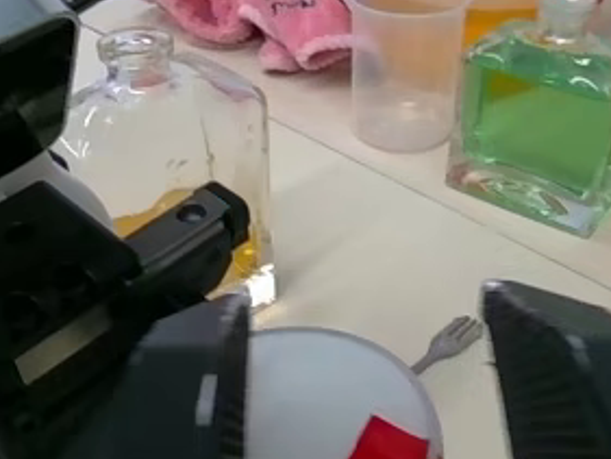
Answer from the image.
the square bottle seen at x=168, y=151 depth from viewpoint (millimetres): 335
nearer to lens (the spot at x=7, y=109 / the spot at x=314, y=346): spot at x=314, y=346
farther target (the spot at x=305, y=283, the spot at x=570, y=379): spot at x=305, y=283
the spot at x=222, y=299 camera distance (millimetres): 98
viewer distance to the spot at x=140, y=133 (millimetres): 330
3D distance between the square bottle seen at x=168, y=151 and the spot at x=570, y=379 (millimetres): 274
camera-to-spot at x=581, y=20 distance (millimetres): 426
